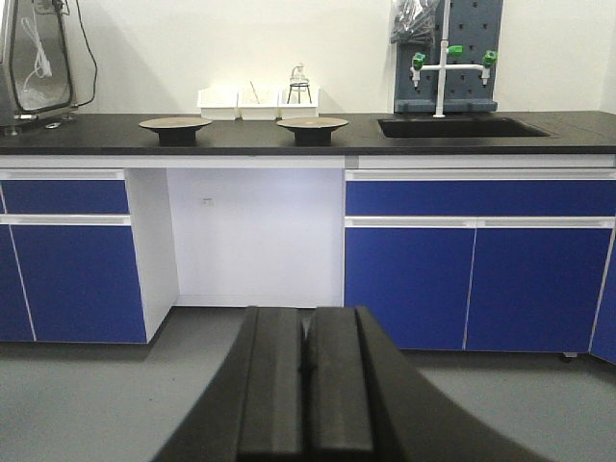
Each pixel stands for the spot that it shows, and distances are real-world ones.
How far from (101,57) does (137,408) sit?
4.738 feet

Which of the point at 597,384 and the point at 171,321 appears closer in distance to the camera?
the point at 597,384

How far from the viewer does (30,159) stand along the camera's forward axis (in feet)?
4.725

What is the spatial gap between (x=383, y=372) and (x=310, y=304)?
1.895 m

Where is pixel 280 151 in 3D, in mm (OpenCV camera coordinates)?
(-76, -186, 1368)

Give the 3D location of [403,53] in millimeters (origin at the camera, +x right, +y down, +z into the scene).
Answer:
(391, -659, 1929)

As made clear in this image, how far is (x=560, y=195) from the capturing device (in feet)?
4.537

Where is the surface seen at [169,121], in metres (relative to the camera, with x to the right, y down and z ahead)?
(-0.452, -0.312, 1.575)

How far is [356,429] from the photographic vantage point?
0.077m

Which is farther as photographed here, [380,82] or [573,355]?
[380,82]

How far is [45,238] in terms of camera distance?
1.530 meters

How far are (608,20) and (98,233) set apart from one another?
206.3cm

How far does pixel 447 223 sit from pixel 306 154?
1.540 feet

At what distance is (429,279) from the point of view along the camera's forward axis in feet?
4.887

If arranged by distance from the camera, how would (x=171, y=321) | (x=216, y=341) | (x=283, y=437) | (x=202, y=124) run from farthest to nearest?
(x=171, y=321)
(x=216, y=341)
(x=202, y=124)
(x=283, y=437)

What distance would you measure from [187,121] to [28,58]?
2.135ft

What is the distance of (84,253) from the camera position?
154.1cm

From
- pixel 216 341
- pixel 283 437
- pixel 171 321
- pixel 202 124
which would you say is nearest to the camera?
pixel 283 437

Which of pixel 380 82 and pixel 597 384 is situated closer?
pixel 597 384

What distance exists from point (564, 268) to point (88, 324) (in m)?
1.542

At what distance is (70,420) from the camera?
1414mm

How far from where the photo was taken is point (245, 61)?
6.610 feet

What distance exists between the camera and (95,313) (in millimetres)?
1609
